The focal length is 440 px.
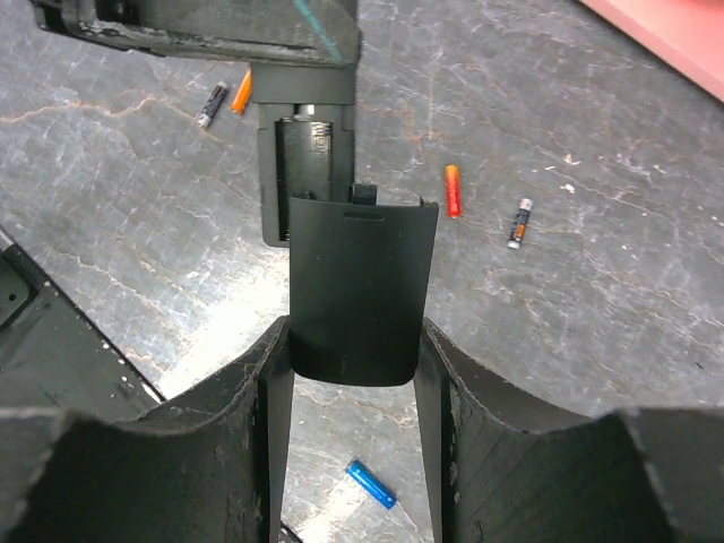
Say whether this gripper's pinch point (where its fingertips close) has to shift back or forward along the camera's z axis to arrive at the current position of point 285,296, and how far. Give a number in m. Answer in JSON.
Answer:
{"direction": "forward", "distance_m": 0.212}

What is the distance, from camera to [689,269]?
0.351 meters

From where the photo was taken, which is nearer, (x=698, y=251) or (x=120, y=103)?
(x=698, y=251)

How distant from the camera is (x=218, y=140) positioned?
0.383 metres

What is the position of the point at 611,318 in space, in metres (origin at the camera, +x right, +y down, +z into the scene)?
(0.199, 0.037, 0.348)

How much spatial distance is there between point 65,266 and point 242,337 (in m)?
0.167

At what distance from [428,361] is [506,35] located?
0.372 metres

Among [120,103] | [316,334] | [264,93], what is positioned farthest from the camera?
[120,103]

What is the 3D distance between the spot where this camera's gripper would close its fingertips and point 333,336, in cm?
1.9

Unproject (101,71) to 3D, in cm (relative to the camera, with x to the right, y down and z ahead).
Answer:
(-23.5, -18.2, 39.8)

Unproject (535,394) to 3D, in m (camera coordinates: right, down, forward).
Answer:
(0.137, 0.095, 0.342)

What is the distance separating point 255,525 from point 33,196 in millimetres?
414

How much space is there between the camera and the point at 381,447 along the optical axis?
0.341 metres

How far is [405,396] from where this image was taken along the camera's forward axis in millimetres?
346

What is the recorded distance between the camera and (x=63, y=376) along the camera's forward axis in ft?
1.172

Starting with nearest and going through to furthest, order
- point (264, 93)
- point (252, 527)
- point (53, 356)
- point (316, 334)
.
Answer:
point (252, 527) < point (316, 334) < point (264, 93) < point (53, 356)

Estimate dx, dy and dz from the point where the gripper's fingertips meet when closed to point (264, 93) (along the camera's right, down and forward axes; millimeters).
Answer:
(-32, -82, 7)

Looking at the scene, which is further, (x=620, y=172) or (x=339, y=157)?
(x=620, y=172)

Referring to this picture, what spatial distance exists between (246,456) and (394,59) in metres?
0.381

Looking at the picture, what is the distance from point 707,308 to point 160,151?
471mm

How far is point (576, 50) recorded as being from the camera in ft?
1.250

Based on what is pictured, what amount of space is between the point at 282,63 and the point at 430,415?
0.406 ft

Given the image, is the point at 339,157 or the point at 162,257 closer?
the point at 339,157

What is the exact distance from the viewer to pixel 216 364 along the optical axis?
0.356 metres

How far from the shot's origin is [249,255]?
367 mm

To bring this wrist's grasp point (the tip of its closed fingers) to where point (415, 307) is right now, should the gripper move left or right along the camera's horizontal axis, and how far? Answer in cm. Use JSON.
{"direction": "right", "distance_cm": 1.8}

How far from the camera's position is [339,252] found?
0.405ft
